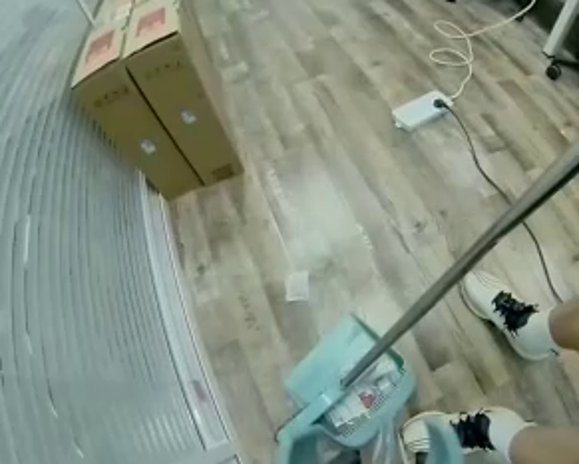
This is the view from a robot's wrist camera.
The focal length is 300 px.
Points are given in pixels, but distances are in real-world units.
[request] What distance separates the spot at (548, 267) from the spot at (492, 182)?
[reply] Approx. 0.318m.
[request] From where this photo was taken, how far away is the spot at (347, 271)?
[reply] Approx. 0.756m.
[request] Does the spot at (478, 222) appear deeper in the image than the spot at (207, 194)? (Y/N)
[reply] N.
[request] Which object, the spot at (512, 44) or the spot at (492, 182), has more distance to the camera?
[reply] The spot at (512, 44).
